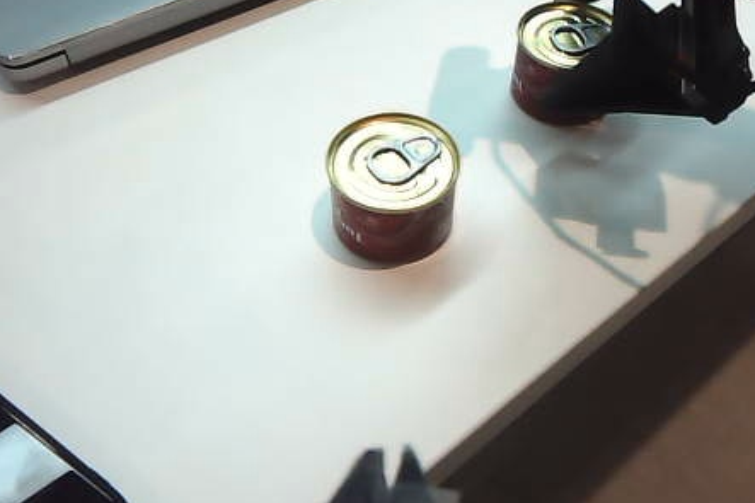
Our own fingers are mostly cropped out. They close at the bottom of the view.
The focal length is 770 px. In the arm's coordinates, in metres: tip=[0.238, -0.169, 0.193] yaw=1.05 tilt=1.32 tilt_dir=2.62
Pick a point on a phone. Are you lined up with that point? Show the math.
Phone: pixel (0, 502)
Where the gripper would land if it went straight down: below the picture
Offset right in the picture ≈ -0.131 m
Offset up in the picture ≈ 0.057 m
Picture right, in the arm's axes = (cos(yaw), sin(yaw)) = (cos(1.05), sin(1.05)) = (0.498, 0.867)
Picture up, in the arm's axes = (-sin(yaw), cos(yaw)) = (-0.867, 0.498)
Move = offset right * picture right + offset up * picture up = -0.131 * (0.498, 0.867) + 0.057 * (-0.867, 0.498) = (-0.115, -0.085) m
Goal = tip + move = (0.238, -0.169) + (-0.115, -0.085) = (0.123, -0.254) m
Distance to move = sqrt((-0.115)^2 + (-0.085)^2) = 0.143 m
Lined up (within 0.02 m)? 0.143 >= 0.02, so no
